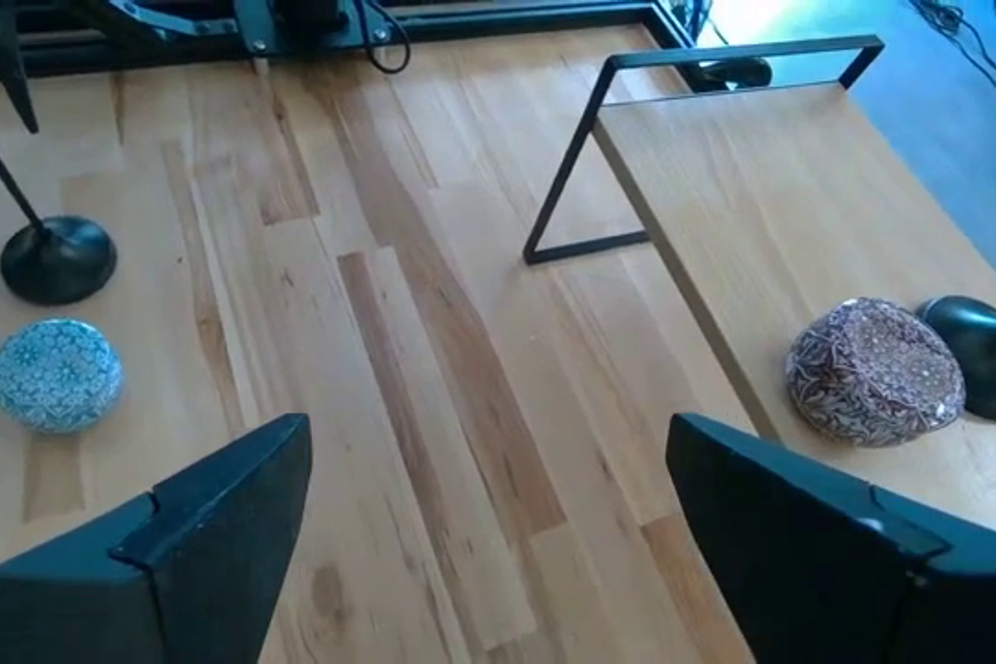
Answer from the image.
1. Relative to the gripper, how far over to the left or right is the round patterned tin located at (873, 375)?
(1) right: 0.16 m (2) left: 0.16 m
1
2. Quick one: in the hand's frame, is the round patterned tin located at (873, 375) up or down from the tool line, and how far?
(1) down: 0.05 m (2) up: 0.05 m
1
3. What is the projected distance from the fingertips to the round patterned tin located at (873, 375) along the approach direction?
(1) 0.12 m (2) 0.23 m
1
